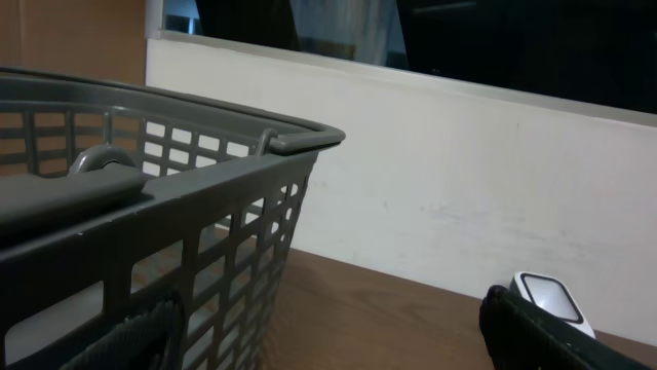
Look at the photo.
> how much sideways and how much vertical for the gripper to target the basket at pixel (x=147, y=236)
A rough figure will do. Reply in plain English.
5 centimeters to the left and 2 centimeters up in the gripper's frame.
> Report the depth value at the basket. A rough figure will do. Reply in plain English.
It's 9 centimeters away.
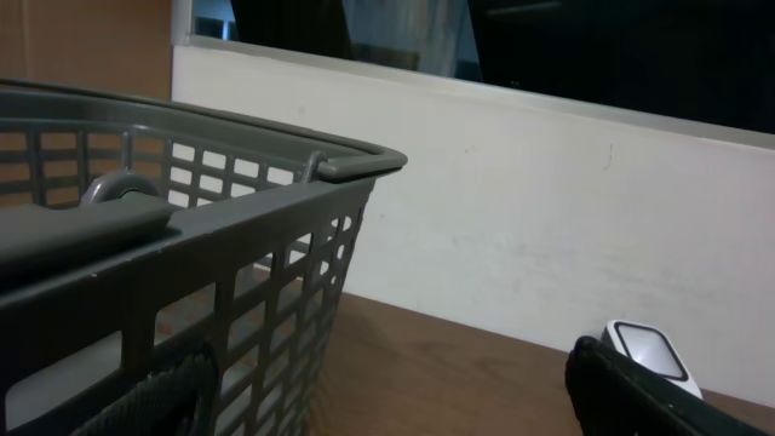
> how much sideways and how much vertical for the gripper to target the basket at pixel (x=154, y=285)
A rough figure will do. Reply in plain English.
5 centimeters to the left and 2 centimeters up in the gripper's frame.
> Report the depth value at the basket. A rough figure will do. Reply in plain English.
It's 8 centimeters away.
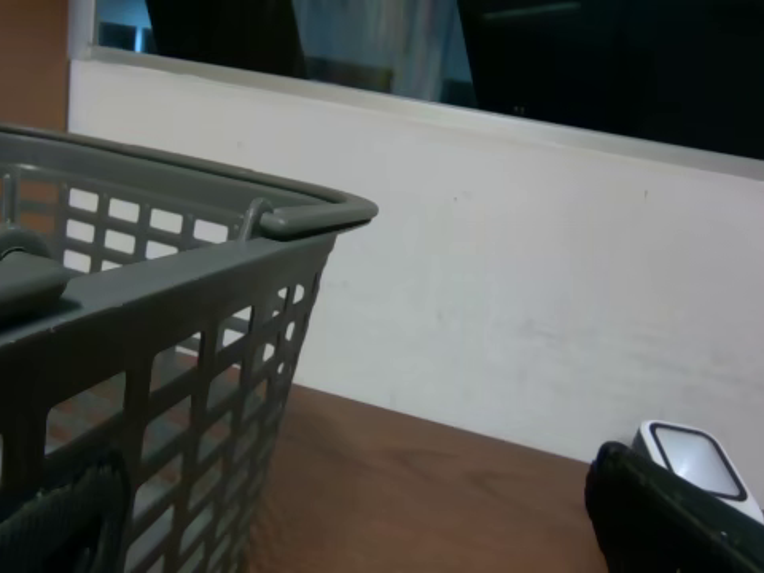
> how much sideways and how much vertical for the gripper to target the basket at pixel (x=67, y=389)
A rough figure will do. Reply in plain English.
5 centimeters to the left and 2 centimeters up in the gripper's frame.
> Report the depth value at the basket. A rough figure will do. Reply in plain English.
It's 9 centimeters away.
